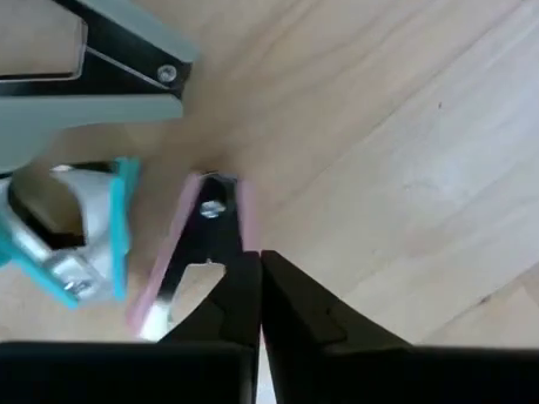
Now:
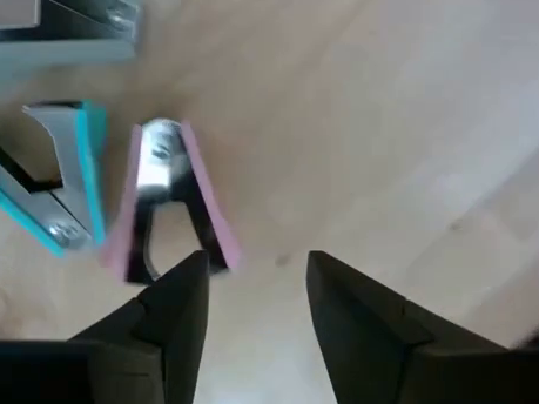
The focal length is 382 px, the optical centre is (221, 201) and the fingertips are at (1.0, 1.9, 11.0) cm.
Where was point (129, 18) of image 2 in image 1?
[180, 74]
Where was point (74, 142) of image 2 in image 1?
[105, 206]
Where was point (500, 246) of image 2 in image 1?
[525, 320]
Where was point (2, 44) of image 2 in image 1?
[36, 98]
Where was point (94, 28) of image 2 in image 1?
[140, 83]
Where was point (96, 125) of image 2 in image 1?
[130, 180]
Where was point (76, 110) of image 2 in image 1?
[112, 175]
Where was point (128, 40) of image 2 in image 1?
[177, 97]
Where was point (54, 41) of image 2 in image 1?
[94, 96]
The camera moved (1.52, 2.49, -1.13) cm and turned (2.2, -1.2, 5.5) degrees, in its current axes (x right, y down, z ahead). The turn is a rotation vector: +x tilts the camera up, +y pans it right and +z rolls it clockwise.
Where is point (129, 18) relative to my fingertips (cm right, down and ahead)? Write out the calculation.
In image 1: (180, 74)
Lens distortion: small
Without the rotation = (180, 74) rotated by (-2.2, 1.2, -5.5) degrees = (177, 94)
Shift in y = 94 - 18 = 76 px
Pixels from centre = 94 - 201 = -107 px
Depth = (focal length × move down - pixels from centre × move ahead) / shift = (382 × 2.49 - (-107) × (-1.13)) / 76 = (951.18 - 120.91) / 76 = 830.27 / 76 = 10.9 cm
Right of the camera = (x - centre x) × depth / focal length = (129 - 221) × 10.9 / 382 = -2.6 cm
Down from the camera = (y - centre y) × depth / focal length = (18 - 201) × 10.9 / 382 = -5.2 cm
From the fingertips = (right, down, depth) - fingertips = (-2.6, -5.2, 10.9) - (1.0, 1.9, 11.0) = (-3.6, -7.1, -0.1) cm
Between the fingers? no
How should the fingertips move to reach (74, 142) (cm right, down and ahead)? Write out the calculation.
In image 1: (105, 206)
Lens distortion: small
Without the rotation = (105, 206) rotated by (-2.2, 1.2, -5.5) degrees = (115, 231)
Shift in y = 231 - 142 = 89 px
Pixels from centre = 231 - 201 = 30 px
Depth = (focal length × move down - pixels from centre × move ahead) / shift = (382 × 2.49 - 30 × (-1.13)) / 89 = (951.18 - (-33.9)) / 89 = 985.08 / 89 = 11.1 cm
Right of the camera = (x - centre x) × depth / focal length = (74 - 221) × 11.1 / 382 = -4.3 cm
Down from the camera = (y - centre y) × depth / focal length = (142 - 201) × 11.1 / 382 = -1.7 cm
From the fingertips = (right, down, depth) - fingertips = (-4.3, -1.7, 11.1) - (1.0, 1.9, 11.0) = (-5.3, -3.6, 0.1) cm
Between the fingers? no
